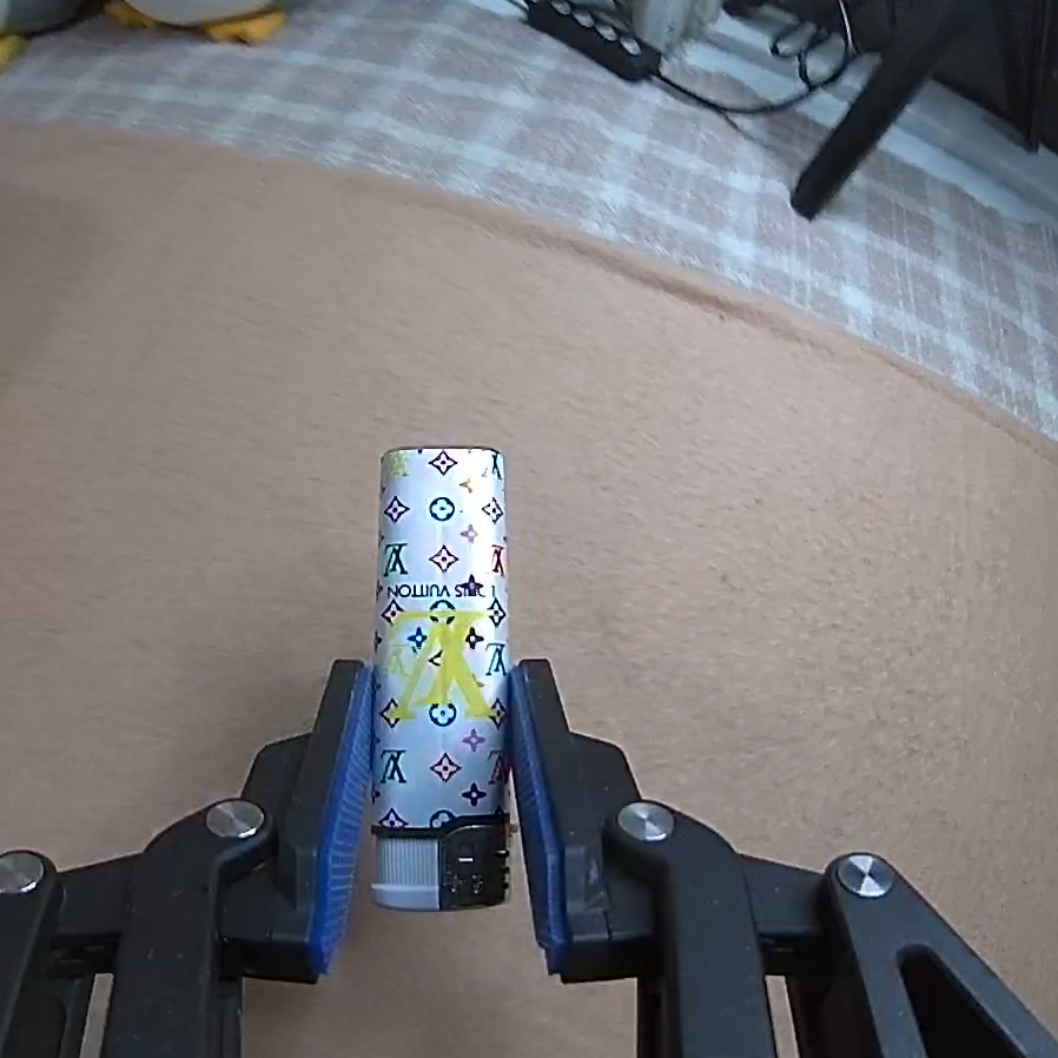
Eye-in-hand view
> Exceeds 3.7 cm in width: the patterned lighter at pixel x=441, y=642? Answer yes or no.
no
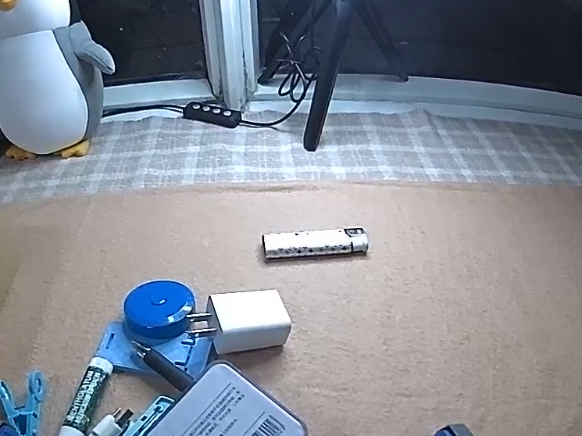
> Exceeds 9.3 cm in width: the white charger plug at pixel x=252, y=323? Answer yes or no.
no
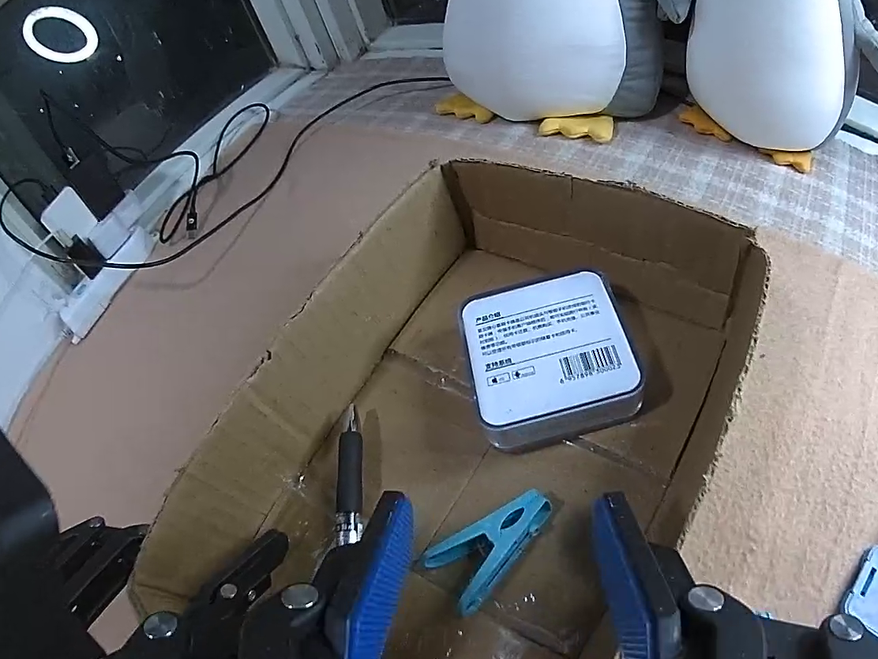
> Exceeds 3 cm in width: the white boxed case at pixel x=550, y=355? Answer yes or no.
yes
